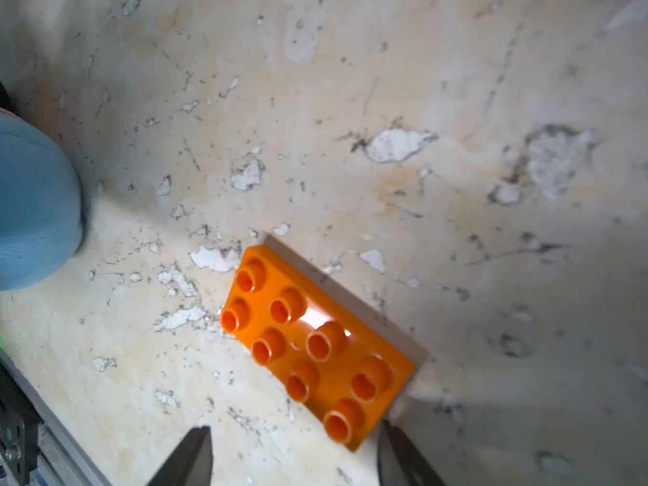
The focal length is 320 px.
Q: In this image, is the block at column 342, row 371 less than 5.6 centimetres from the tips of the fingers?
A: Yes
